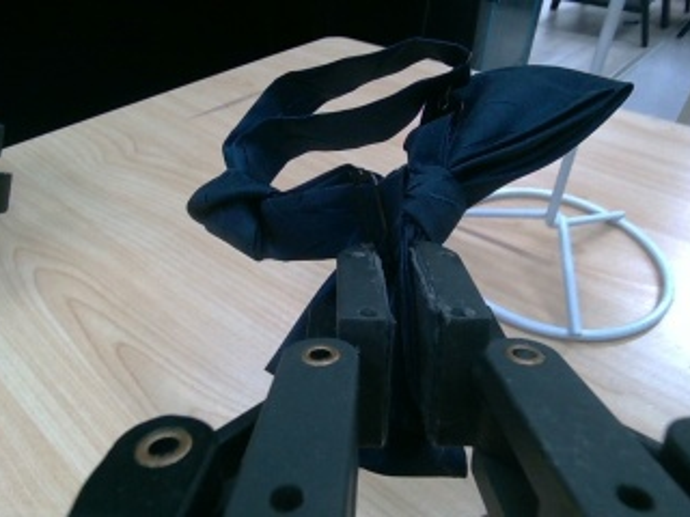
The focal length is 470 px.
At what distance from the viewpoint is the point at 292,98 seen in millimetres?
165

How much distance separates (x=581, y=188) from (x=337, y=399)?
1.106ft

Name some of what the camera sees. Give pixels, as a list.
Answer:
- dark bow tie [408,184]

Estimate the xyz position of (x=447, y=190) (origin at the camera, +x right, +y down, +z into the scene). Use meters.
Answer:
(0.027, -0.018, 0.121)

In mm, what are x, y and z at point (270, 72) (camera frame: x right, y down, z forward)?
(-83, -209, 526)

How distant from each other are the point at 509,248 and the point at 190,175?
237 millimetres

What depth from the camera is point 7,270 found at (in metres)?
0.279

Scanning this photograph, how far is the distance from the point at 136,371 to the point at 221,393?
0.144 feet

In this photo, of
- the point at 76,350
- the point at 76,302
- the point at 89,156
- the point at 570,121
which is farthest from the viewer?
the point at 89,156

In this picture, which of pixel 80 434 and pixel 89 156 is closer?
pixel 80 434

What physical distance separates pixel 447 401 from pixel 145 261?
247mm

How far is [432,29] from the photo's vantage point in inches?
52.62

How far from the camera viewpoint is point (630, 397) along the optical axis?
0.209 metres

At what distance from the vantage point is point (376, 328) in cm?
7.6

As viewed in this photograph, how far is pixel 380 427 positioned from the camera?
7.9cm

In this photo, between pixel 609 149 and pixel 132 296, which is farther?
pixel 609 149

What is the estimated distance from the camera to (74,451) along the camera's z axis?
0.639 feet

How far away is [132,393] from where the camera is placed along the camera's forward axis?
215 mm
